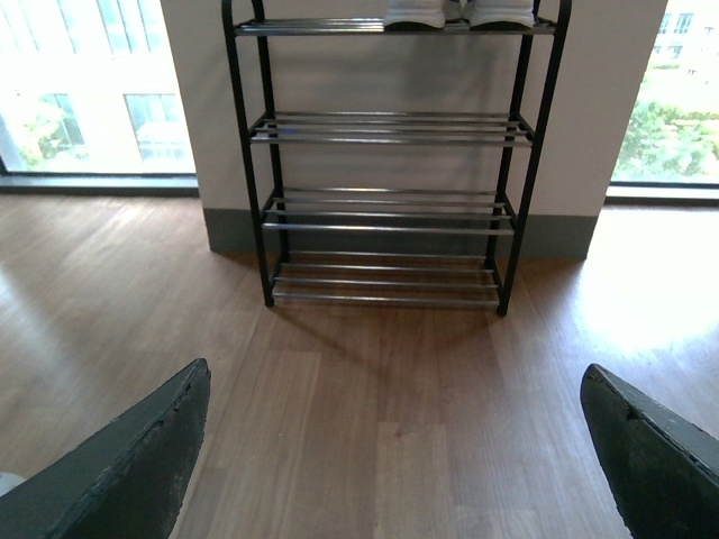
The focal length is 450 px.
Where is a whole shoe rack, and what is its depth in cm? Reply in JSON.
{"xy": [463, 280], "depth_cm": 105.0}
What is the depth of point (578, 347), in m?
0.842
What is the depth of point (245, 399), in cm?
74.9
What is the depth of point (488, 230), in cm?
103.4
